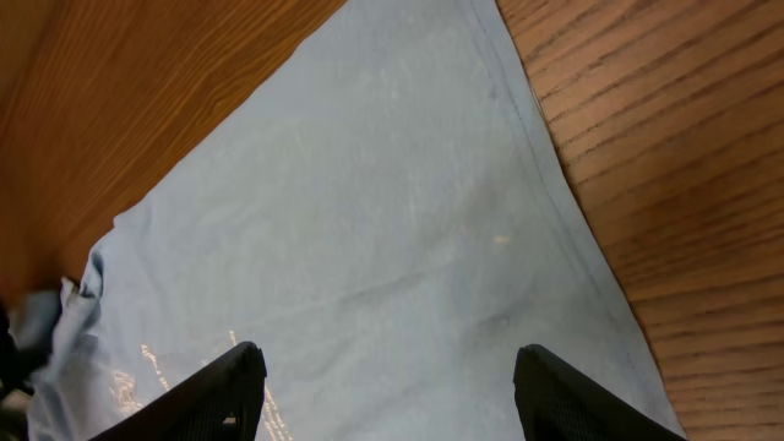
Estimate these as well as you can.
The TCP must translate sideways to align with the cloth at (360, 237), by 1.7 centimetres to the left.
The approach-axis offset between the TCP and the cloth at (360, 237) is 13.7 centimetres.
